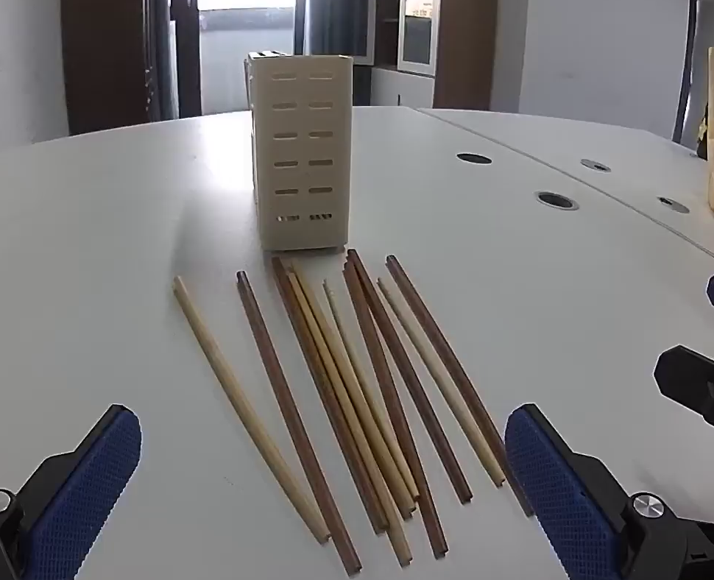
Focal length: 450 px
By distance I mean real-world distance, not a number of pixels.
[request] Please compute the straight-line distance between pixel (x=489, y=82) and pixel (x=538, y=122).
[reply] 1544 millimetres
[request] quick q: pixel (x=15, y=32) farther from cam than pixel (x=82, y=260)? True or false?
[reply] true
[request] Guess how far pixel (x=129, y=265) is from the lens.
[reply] 327 millimetres
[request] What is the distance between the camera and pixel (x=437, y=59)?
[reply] 2199 millimetres
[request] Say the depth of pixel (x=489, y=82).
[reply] 2356 millimetres
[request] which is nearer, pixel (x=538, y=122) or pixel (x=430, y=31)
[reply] pixel (x=538, y=122)
